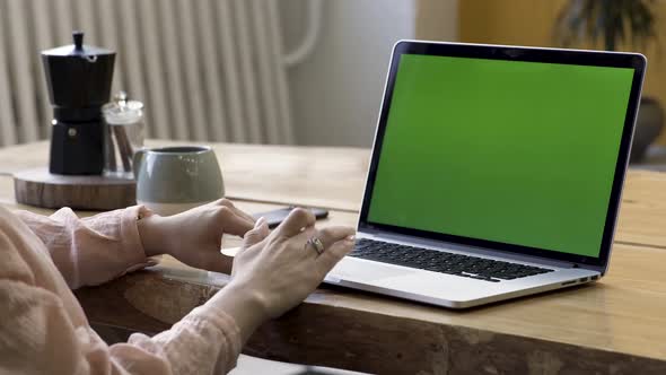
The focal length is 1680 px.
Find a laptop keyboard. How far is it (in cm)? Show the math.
Position in the image: (444, 261)
Edges: (353, 250), (552, 270)
Span in pixels = sqrt((552 - 353)**2 + (270 - 250)**2) = 200 px
Real span ~ 21.1 cm
Depth = focal length * real span / span in pixels = 1680 * 21.1 / 200 = 177.2 cm
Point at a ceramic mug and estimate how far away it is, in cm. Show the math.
Position in the image: (177, 179)
Edges: (137, 180), (221, 176)
Span in pixels = sqrt((221 - 137)**2 + (180 - 176)**2) = 84 px
Real span ~ 10.0 cm
Depth = focal length * real span / span in pixels = 1680 * 10.0 / 84 = 200.0 cm
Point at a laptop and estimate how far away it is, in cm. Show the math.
Position in the image: (494, 172)
Edges: (350, 287), (639, 54)
Span in pixels = sqrt((639 - 350)**2 + (287 - 54)**2) = 371 px
Real span ~ 40.2 cm
Depth = focal length * real span / span in pixels = 1680 * 40.2 / 371 = 182.0 cm
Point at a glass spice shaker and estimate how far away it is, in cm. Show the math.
Position in the image: (122, 134)
Edges: (117, 177), (125, 93)
Span in pixels = sqrt((125 - 117)**2 + (177 - 93)**2) = 84 px
Real span ~ 11.2 cm
Depth = focal length * real span / span in pixels = 1680 * 11.2 / 84 = 224.0 cm
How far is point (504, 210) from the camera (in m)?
1.818
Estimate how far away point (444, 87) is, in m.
1.907
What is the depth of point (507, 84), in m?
1.852
